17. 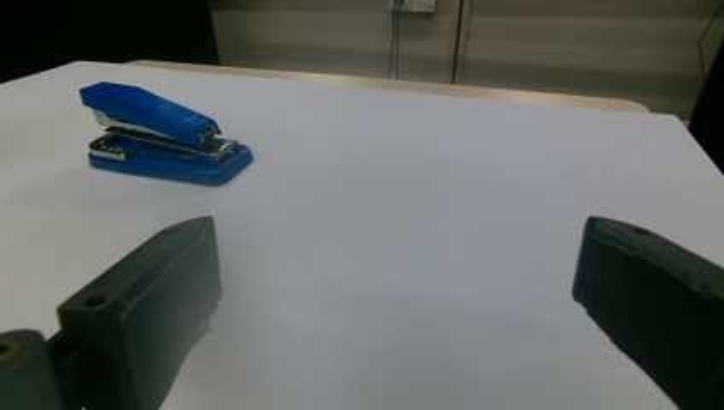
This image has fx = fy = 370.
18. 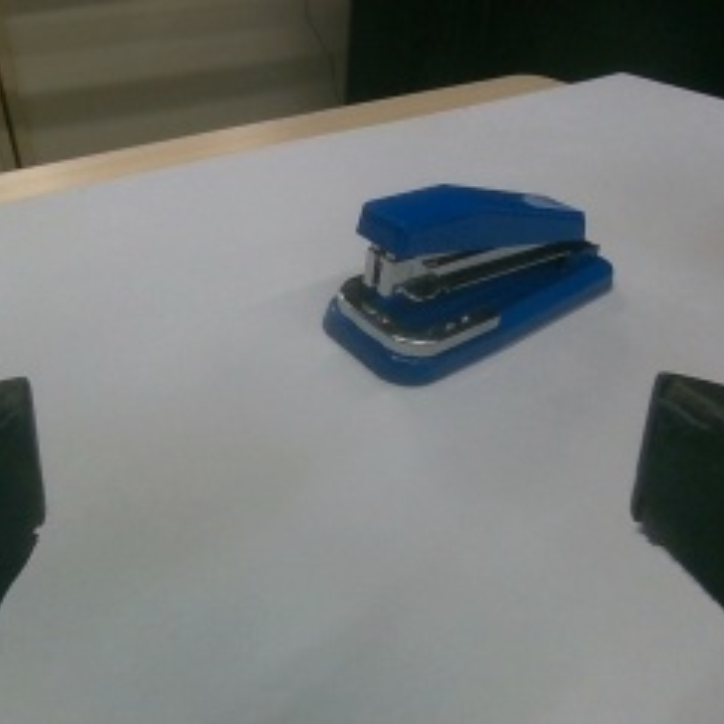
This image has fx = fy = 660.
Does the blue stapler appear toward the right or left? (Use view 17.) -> left
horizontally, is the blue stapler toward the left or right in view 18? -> right
